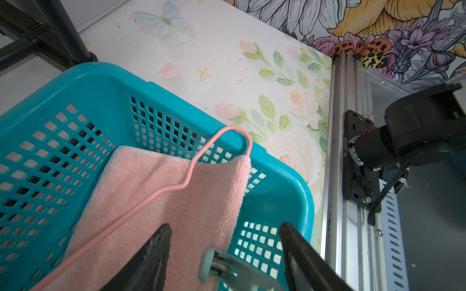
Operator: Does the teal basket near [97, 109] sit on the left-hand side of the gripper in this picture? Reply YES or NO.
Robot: YES.
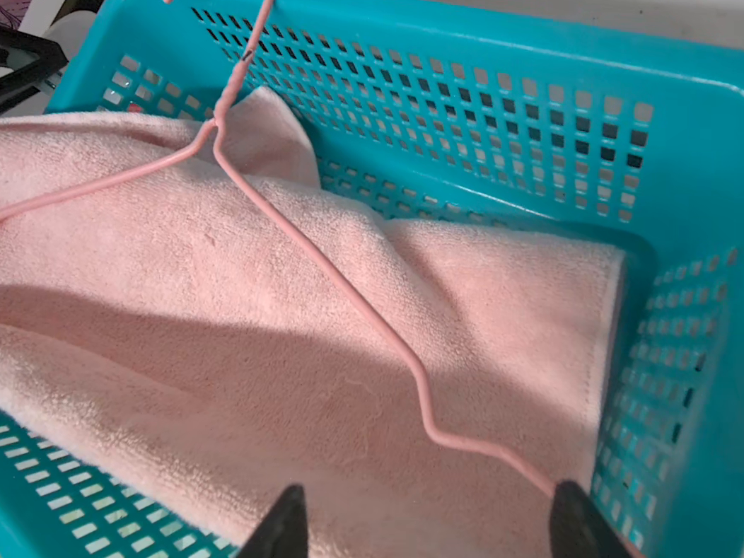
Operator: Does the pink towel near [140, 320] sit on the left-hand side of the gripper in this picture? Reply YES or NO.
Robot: YES.
